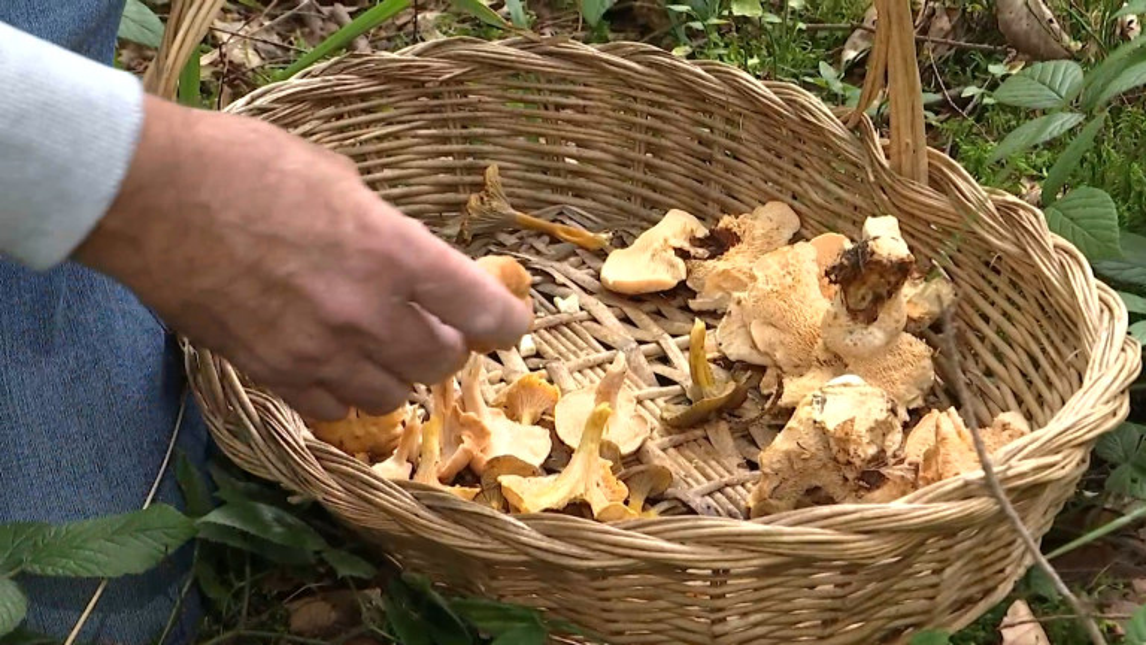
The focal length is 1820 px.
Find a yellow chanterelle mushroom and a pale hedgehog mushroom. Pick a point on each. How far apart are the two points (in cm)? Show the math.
Yellow chanterelle mushroom: pixel (575, 480), depth: about 80.2 cm
Pale hedgehog mushroom: pixel (827, 447), depth: about 78.1 cm
Offset across the image: about 10.9 cm
Depth offset = 80.2 - 78.1 = 2.1 cm
Distance = sqrt(offset across the image^2 + depth offset^2) = sqrt(10.9^2 + 2.1^2) = 11.1 cm
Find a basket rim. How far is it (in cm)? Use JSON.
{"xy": [788, 529], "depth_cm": 69.9}
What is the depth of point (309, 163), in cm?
60.7
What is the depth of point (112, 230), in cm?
60.5
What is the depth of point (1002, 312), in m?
0.897
